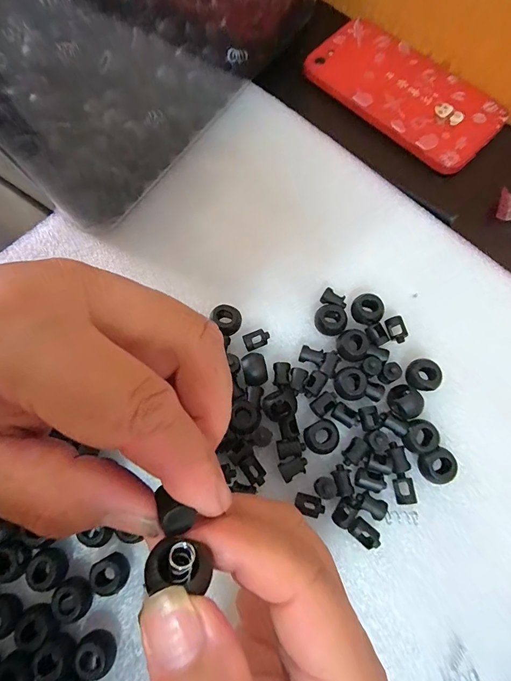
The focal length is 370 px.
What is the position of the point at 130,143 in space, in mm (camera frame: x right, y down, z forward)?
(-72, -114, 217)

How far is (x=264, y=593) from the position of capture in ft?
0.338

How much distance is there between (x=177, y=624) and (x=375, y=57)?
351 mm

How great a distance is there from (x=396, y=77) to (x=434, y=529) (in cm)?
29.8

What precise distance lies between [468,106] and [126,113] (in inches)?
9.10

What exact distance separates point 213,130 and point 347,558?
0.274 meters

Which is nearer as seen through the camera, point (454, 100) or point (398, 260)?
point (398, 260)

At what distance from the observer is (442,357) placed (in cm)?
21.5

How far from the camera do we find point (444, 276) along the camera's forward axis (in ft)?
0.745

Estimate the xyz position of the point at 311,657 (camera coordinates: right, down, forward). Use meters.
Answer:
(0.015, 0.084, 0.099)

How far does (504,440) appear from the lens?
0.652 ft

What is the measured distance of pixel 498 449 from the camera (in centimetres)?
19.7

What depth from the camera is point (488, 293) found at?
0.223 metres

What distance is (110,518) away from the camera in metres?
0.101

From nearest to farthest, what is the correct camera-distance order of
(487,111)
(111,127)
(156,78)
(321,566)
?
(321,566), (111,127), (156,78), (487,111)

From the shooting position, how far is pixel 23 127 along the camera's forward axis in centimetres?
19.9

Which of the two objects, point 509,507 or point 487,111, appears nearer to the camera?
point 509,507

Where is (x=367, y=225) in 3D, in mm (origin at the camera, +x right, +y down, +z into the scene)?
(71, -73, 238)

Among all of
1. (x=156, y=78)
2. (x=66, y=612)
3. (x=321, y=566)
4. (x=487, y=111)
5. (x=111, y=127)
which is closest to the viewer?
(x=321, y=566)

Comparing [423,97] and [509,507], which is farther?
[423,97]

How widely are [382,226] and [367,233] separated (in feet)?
0.035

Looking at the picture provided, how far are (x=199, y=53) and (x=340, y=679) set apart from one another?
32.1cm

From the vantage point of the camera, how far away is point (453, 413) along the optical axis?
8.06 inches
